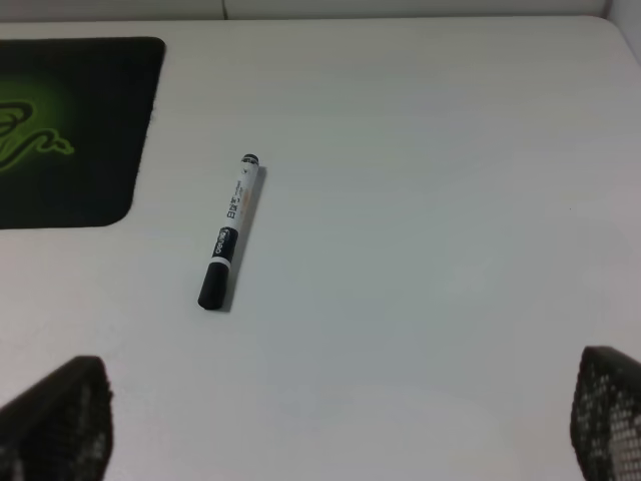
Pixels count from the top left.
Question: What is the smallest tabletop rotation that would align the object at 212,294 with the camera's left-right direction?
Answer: About 81 degrees.

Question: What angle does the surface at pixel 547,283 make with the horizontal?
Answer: About 0 degrees.

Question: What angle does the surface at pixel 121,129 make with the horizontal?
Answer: About 2 degrees.

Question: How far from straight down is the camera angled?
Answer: About 38 degrees.

